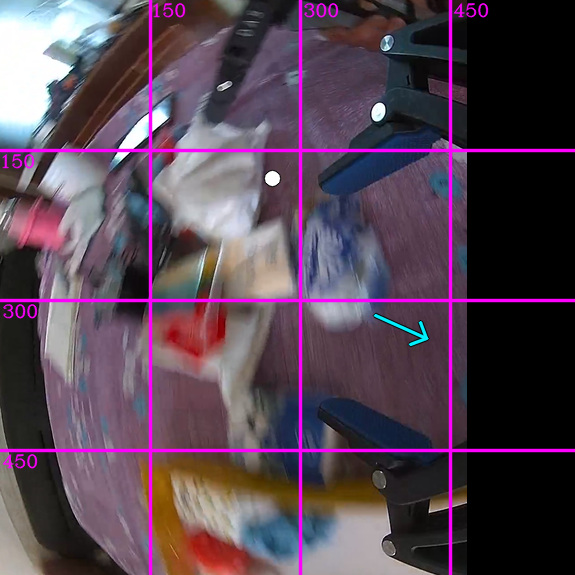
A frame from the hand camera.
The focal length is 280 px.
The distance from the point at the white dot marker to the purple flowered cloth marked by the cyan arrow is 0.163m.
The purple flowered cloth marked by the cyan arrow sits 0.123m from the camera.
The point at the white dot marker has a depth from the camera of 0.209m.
